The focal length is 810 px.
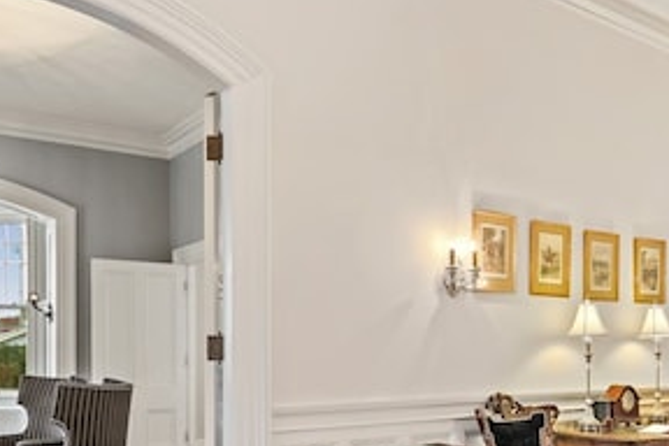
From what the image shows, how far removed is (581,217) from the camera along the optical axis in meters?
5.47

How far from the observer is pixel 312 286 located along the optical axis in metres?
4.06

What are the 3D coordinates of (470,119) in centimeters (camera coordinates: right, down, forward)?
(82, -61, 489)

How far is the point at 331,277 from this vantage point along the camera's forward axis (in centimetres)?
414

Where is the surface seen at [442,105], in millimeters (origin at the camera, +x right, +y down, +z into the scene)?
(633, -672, 4756)

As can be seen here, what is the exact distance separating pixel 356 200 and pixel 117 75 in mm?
3455

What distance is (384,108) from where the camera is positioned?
14.7 feet

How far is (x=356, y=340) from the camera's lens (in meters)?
4.21

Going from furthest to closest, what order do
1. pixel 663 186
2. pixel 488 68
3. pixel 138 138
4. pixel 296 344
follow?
pixel 138 138 → pixel 663 186 → pixel 488 68 → pixel 296 344

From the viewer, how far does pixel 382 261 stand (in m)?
4.36

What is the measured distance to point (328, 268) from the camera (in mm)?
4137

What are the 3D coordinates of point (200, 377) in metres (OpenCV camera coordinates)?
(-1.41, 1.65, 8.61)

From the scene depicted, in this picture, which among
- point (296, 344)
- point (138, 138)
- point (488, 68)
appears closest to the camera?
point (296, 344)

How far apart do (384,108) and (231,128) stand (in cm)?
98

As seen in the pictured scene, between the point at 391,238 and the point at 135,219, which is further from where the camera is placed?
the point at 135,219

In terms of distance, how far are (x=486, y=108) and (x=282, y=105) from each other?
150 centimetres

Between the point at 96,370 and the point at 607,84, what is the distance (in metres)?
5.47

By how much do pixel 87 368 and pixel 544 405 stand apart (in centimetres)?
490

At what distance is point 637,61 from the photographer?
19.6 ft

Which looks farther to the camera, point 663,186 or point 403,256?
point 663,186

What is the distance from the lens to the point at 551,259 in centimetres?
523

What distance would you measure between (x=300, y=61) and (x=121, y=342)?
4982 mm

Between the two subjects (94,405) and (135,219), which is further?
(135,219)
